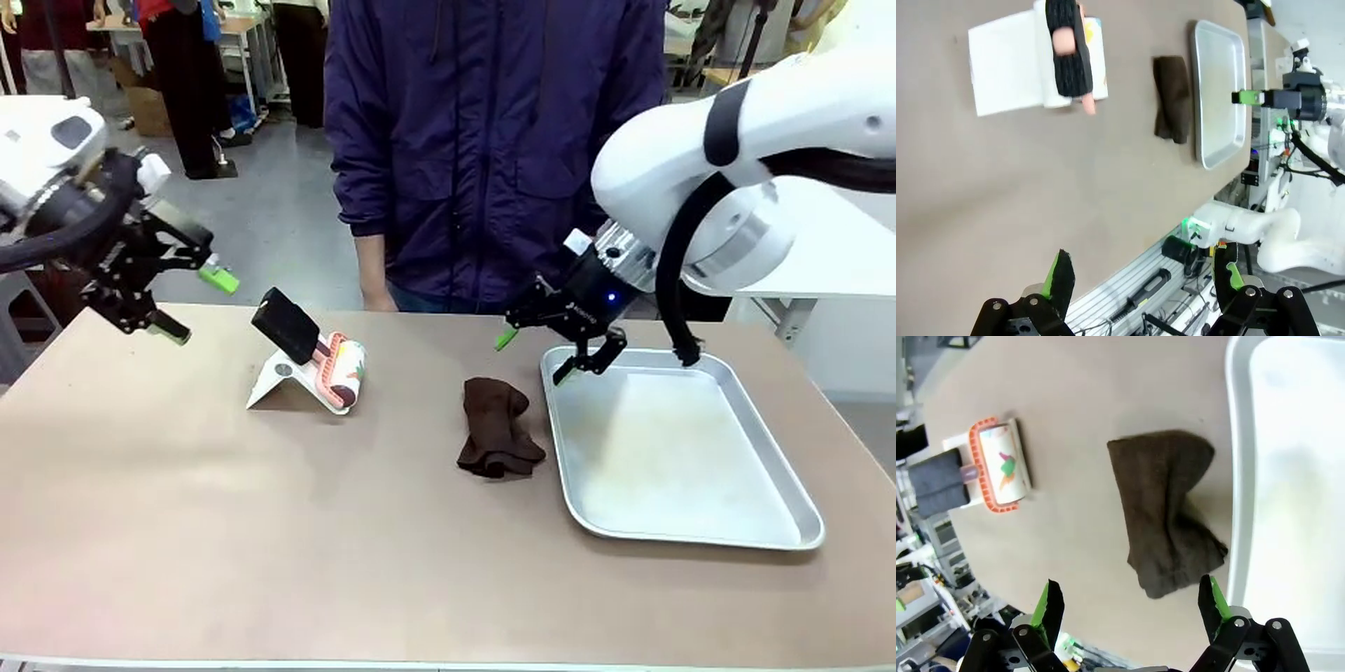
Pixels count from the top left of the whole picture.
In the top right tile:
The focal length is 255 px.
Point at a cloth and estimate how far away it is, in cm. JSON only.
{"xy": [1172, 98], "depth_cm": 44.5}
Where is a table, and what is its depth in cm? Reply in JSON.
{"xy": [1036, 182], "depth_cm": 32.2}
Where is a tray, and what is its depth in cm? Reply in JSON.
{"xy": [1220, 90], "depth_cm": 62.3}
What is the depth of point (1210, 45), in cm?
55.4
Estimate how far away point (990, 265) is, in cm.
29.1
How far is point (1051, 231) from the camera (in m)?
0.352
